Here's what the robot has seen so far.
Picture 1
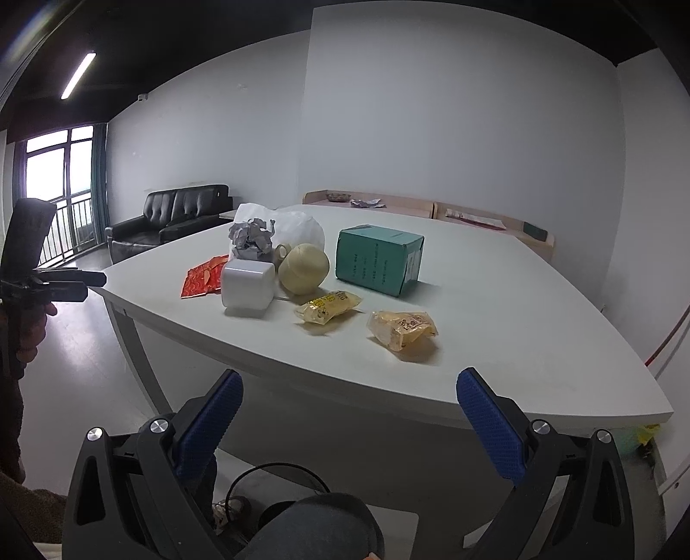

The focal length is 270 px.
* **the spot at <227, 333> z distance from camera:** 10 in.
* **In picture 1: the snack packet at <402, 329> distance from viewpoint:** 10 in.
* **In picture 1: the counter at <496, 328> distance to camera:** 12 in.
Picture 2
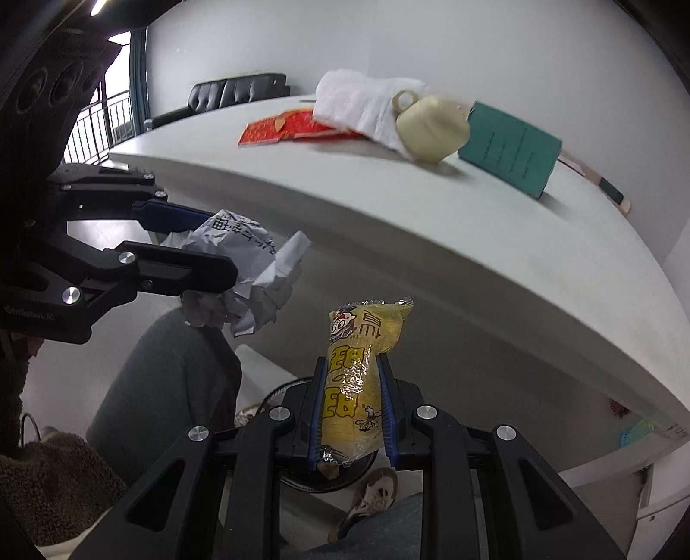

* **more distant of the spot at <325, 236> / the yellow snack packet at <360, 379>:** The spot at <325, 236>.
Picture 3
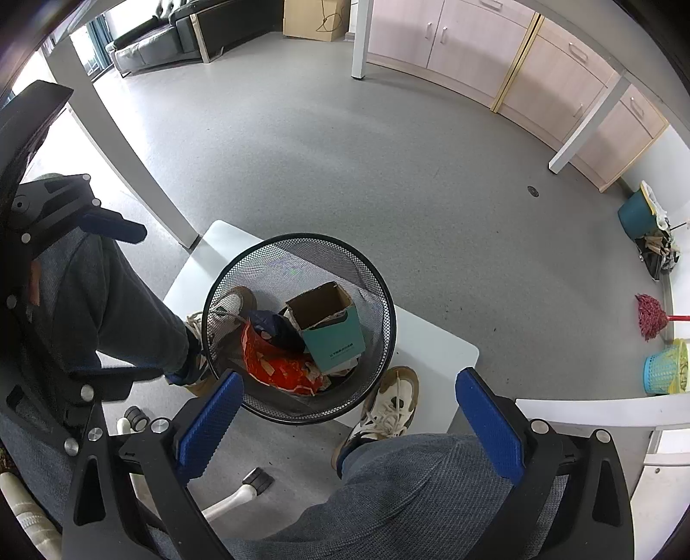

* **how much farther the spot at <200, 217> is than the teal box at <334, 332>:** 9 in.
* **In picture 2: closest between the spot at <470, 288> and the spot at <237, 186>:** The spot at <470, 288>.
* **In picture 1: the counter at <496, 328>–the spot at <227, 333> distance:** 13 in.
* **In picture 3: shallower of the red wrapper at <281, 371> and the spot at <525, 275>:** The red wrapper at <281, 371>.
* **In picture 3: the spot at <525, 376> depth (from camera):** 20 in.
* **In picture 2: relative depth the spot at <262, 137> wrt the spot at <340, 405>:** 5 in.
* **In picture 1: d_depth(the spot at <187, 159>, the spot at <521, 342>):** 77 in.
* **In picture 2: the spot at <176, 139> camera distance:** 10 in.
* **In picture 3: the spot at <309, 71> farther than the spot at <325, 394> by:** 17 in.
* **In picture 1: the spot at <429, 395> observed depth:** 8 in.
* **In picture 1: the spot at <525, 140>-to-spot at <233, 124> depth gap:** 26 in.
